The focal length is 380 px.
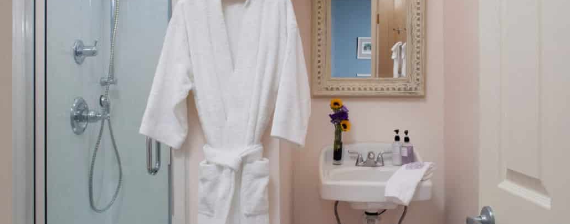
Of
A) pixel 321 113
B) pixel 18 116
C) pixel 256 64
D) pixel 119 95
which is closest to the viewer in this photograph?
pixel 18 116

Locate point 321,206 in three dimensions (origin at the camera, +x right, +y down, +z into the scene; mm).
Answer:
(197, 509, 2027)

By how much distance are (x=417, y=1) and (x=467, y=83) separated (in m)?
0.61

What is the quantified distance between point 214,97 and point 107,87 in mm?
587

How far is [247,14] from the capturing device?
1.46 metres

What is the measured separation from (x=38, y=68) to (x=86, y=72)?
0.40 meters

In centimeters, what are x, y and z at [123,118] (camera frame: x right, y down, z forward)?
(-71, 3, 175)

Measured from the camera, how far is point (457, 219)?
173 cm

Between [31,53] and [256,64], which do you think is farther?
[256,64]

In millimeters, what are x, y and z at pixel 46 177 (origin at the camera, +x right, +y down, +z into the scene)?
(-733, 204, 1224)

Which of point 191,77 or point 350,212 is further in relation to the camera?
point 350,212

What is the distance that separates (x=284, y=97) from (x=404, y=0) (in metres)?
1.05

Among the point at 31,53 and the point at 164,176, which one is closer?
the point at 31,53

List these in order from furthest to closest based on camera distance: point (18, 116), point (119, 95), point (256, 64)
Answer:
point (119, 95) → point (256, 64) → point (18, 116)

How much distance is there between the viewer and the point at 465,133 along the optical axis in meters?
1.64

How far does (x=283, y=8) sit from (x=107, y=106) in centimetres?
88

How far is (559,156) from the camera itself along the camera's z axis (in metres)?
0.57

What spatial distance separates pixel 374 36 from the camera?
6.67ft

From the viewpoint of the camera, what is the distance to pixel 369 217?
179 cm

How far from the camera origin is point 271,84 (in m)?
1.42

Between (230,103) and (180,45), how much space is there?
289 millimetres

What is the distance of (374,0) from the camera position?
203cm

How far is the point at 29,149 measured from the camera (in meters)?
1.15
